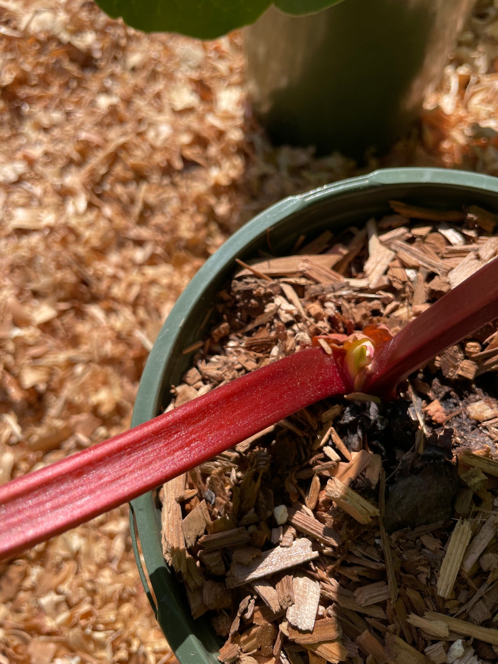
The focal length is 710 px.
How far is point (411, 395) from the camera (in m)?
0.265
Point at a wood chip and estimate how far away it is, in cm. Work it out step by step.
Position in the image: (174, 524)
Endpoints: (171, 479), (176, 571)
Apparent span = sqrt((176 - 171)^2 + (571 - 479)^2) = 92 px
Real span: about 3.3 cm
Depth = focal length * real span / apparent span = 710 * 3.3 / 92 = 25.5 cm
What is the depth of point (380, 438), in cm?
25.7
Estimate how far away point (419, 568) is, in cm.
24.4
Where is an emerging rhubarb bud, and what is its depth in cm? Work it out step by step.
Position in the image: (356, 350)
Endpoints: (337, 360), (390, 333)
Apparent span = sqrt((390 - 337)^2 + (360 - 333)^2) = 59 px
Real span: about 2.2 cm
Depth = focal length * real span / apparent span = 710 * 2.2 / 59 = 26.5 cm
